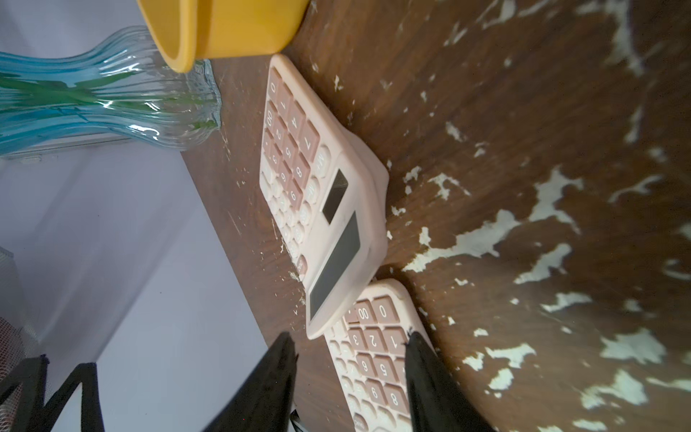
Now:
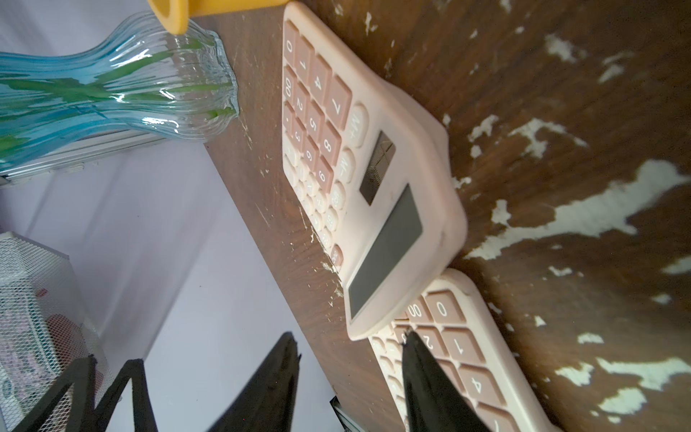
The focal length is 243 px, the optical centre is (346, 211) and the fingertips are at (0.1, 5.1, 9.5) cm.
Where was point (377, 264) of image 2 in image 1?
[331, 273]
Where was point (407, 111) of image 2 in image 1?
[358, 157]
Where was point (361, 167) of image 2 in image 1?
[324, 193]
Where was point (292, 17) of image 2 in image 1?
[277, 66]
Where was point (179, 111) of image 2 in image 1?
[162, 121]
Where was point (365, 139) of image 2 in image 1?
[327, 173]
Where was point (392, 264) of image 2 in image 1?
[342, 270]
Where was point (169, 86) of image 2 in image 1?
[156, 98]
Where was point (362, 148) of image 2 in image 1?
[325, 179]
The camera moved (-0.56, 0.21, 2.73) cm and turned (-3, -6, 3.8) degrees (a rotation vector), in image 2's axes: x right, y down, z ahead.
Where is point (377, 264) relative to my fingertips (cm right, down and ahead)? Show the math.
Match in image 1: (331, 273)
Lens distortion: small
Corrected for the turn = (331, 273) rotated by (3, 6, -3.8) degrees = (360, 260)
Disparity in x = 360 - 377 = -17 px
Pixels from centre = 360 - 346 = 14 px
Depth = (focal length · move right - pixels from centre · move ahead) / disparity = (243 · (-0.56) - 14 · 2.73) / (-17) = (-136.08 - 38.22) / (-17) = -174.3 / (-17) = 10.3 cm
Right of the camera = (x - centre x) · depth / focal length = (377 - 346) · 10.3 / 243 = 1.3 cm
Down from the camera = (y - centre y) · depth / focal length = (264 - 211) · 10.3 / 243 = 2.2 cm
From the fingertips = (right, down, depth) - fingertips = (1.3, 2.2, 10.3) - (0.1, 5.1, 9.5) = (1.2, -2.9, 0.8) cm
Between the fingers? no
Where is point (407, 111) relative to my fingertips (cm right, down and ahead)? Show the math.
Match in image 1: (358, 157)
Lens distortion: small
Corrected for the turn = (358, 157) rotated by (3, 6, -3.8) degrees = (380, 141)
Disparity in y = 141 - 111 = 30 px
Pixels from centre = 141 - 211 = -70 px
Depth = (focal length · move down - pixels from centre · move ahead) / disparity = (243 · 0.21 - (-70) · 2.73) / 30 = (51.03 - (-191.1)) / 30 = 242.13 / 30 = 8.1 cm
Right of the camera ≈ 2.0 cm
Down from the camera ≈ -3.1 cm
From the fingertips = (right, down, depth) - fingertips = (2.0, -3.1, 8.1) - (0.1, 5.1, 9.5) = (1.9, -8.2, -1.4) cm
Between the fingers? no
